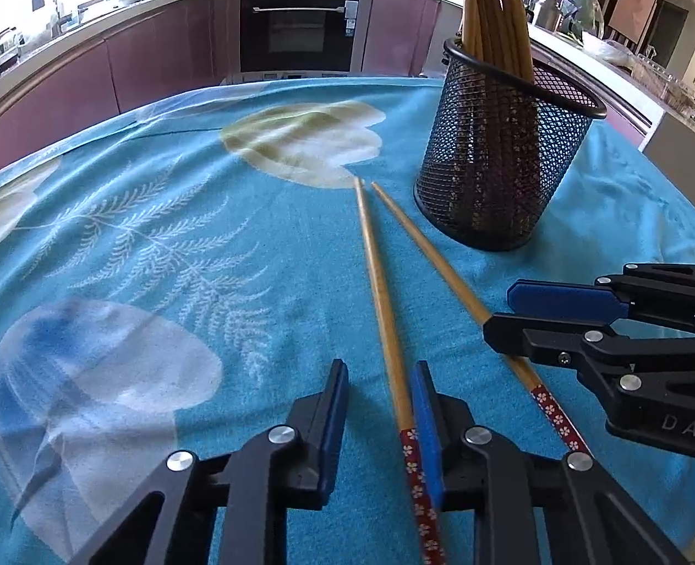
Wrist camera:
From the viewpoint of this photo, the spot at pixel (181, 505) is 5.2 cm away.
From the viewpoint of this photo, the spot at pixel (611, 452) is 10.7 cm away.
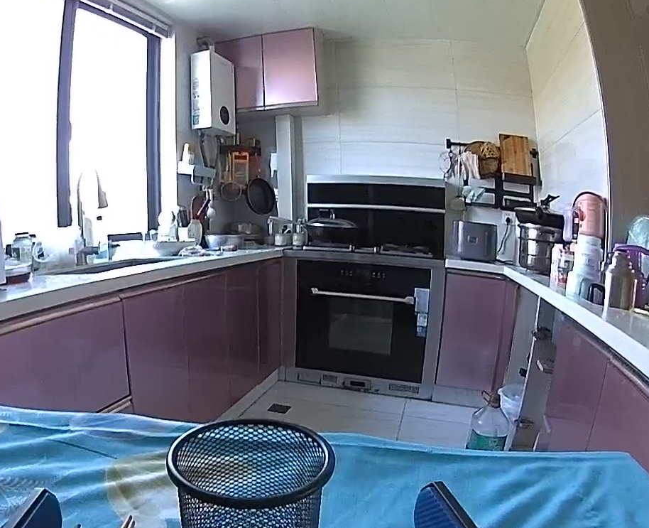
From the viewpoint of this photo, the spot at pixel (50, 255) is 144.8 cm away.
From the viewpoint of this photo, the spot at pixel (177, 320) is 145.6 cm away.
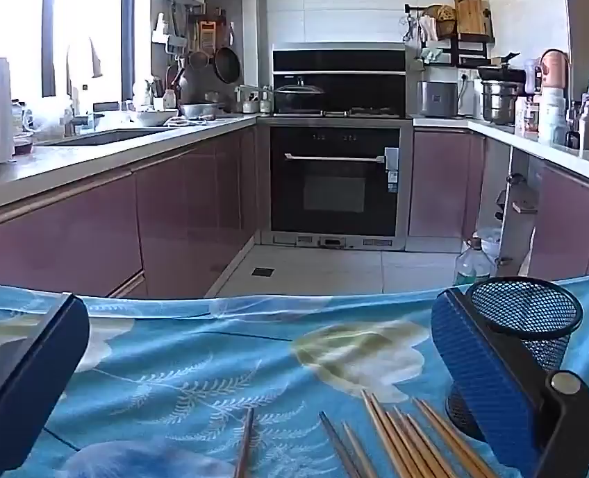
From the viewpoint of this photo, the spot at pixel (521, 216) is 159.8 cm away.
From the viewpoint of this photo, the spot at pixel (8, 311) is 39.5 cm away.
